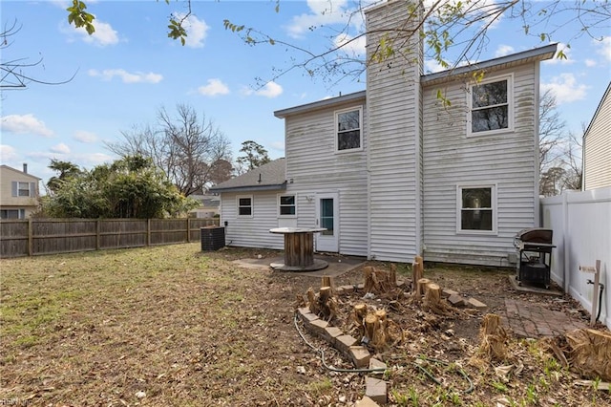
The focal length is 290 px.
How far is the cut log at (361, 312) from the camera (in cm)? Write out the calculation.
Opposite edges: (360, 302), (360, 323)
Real size ≈ 23.2 cm
Size in pixels = 323 - 302 = 21 px
Depth = focal length * real size / size in pixels = 290 * 23.2 / 21 = 320.4 cm
